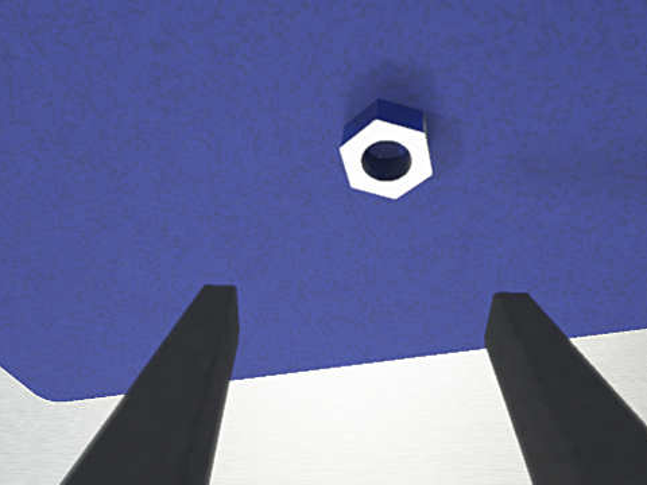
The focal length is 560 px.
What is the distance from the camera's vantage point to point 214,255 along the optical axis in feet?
0.759

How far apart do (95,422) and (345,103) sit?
10.93 inches

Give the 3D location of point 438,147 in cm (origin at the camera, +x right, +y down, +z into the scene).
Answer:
(3.8, -3.1, 18.4)

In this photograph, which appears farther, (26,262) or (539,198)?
(26,262)

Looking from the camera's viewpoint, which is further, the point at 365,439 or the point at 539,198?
the point at 365,439

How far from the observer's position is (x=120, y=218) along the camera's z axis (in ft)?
0.731

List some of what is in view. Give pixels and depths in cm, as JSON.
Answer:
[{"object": "nut", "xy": [386, 169], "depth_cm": 18.5}]

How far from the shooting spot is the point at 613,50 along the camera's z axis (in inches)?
6.17

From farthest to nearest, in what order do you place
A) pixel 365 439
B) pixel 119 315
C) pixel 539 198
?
pixel 365 439 → pixel 119 315 → pixel 539 198

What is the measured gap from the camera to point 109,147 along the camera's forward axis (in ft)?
0.652

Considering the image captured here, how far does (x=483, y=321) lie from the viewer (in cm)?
24.2

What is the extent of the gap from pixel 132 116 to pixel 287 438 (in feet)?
0.732

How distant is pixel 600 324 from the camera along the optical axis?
23.5 cm

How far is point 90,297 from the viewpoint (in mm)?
260

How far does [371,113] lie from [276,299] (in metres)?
0.106

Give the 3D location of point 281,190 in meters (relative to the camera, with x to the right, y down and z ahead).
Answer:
(-0.015, -0.019, 0.204)

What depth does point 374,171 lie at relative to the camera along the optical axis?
183mm

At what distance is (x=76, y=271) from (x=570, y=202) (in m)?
0.204
